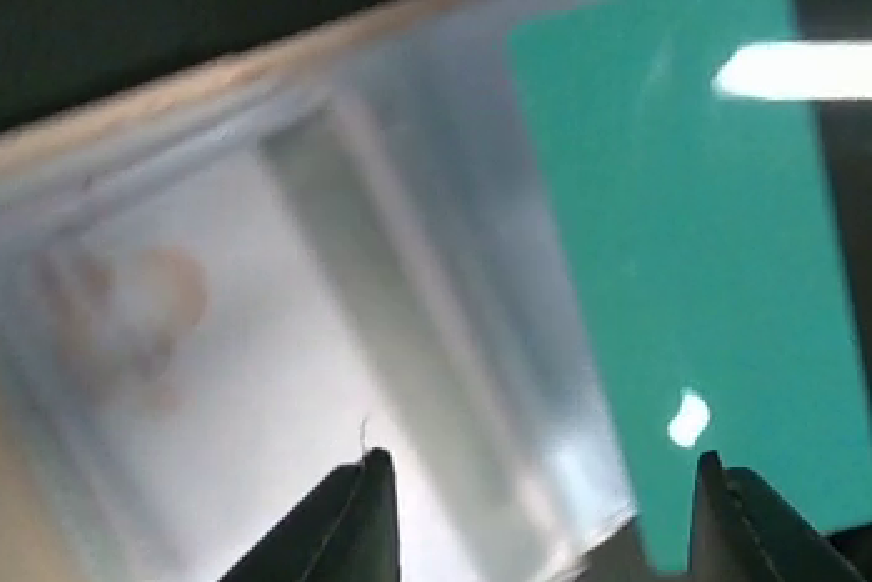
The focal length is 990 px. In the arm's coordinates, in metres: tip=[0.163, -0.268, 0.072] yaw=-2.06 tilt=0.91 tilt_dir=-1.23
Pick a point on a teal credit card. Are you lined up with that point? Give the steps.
Teal credit card: pixel (723, 118)
Where the gripper would land if it went straight down: (282, 463)
Offset right in the picture ≈ 0.029 m
Offset up in the picture ≈ 0.045 m
Picture right, in the arm's axes = (cos(yaw), sin(yaw)) = (cos(-2.06), sin(-2.06)) = (-0.470, -0.883)
Picture up, in the arm's axes = (-sin(yaw), cos(yaw)) = (0.883, -0.470)
Move = offset right × picture right + offset up × picture up = 0.029 × (-0.470, -0.883) + 0.045 × (0.883, -0.470) = (0.026, -0.047) m
New position = tip + move = (0.163, -0.268) + (0.026, -0.047) = (0.189, -0.315) m
Length of the move = √(0.026² + (-0.047)²) = 0.054 m
Lined up (within 0.02 m)? 0.054 ≥ 0.02, so no
